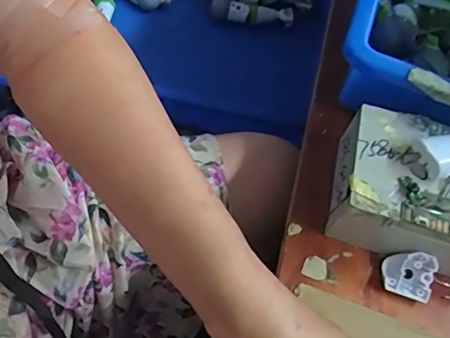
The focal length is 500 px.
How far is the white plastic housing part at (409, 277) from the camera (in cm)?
34.8
